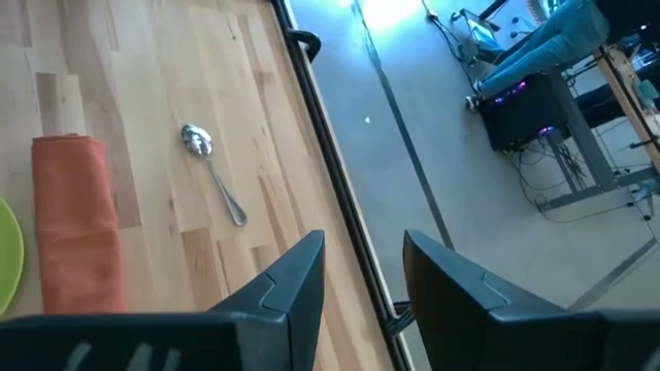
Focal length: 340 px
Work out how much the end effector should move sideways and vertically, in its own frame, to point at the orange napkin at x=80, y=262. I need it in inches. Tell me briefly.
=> Go 11.8in left and 6.2in down.
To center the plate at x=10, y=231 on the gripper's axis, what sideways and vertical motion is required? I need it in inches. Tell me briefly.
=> Move the gripper 14.2in left and 4.6in down.
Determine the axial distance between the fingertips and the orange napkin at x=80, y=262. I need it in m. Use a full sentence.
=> The gripper's remaining advance to be level with the orange napkin at x=80, y=262 is 0.227m.
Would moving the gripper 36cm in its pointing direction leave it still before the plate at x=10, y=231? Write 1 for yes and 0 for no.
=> 0
